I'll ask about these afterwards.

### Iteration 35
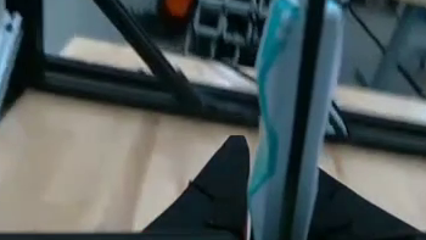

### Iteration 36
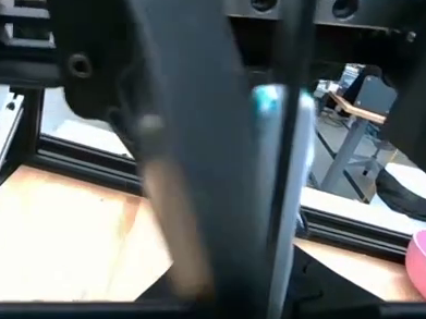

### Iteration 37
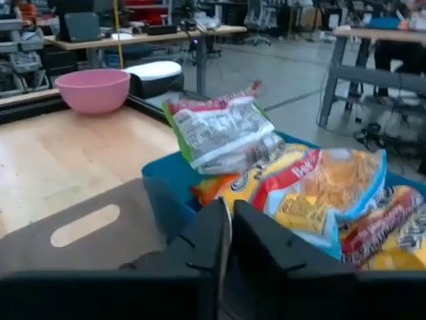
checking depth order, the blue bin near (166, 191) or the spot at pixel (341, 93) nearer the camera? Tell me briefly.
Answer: Pretty sure it's the blue bin near (166, 191).
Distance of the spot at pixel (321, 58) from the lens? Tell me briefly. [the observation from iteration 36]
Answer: That's 10.2 centimetres.
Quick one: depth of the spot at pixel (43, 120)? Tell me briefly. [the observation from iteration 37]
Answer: Estimated at 57.4 centimetres.
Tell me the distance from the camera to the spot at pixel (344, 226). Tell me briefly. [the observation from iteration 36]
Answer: Its depth is about 62.3 centimetres.
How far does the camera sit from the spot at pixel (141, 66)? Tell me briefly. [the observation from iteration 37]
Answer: That's 202.4 centimetres.
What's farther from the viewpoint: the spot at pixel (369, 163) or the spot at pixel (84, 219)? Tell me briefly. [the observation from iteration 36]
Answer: The spot at pixel (369, 163), it's more distant.
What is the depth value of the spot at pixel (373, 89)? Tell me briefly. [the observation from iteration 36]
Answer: About 203.1 centimetres from the camera.
